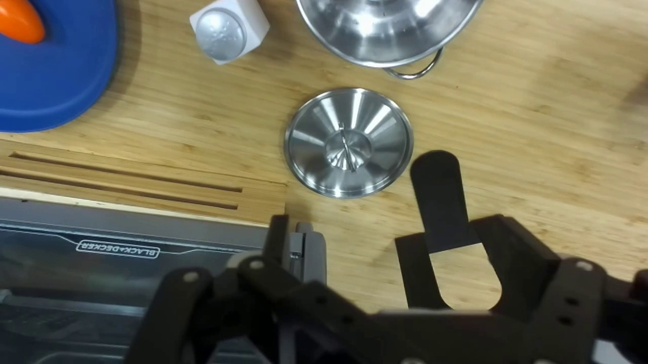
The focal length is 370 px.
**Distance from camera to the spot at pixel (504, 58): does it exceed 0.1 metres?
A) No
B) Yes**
B

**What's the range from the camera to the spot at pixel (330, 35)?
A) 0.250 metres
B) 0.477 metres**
A

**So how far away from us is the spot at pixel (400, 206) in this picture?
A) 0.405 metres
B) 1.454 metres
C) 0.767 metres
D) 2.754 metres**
A

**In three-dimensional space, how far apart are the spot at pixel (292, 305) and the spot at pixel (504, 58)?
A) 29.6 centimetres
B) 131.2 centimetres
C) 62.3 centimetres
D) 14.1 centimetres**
A

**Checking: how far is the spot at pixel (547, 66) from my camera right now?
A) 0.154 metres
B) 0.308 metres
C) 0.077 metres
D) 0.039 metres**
B

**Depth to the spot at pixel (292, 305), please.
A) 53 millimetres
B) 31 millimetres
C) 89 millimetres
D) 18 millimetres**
C

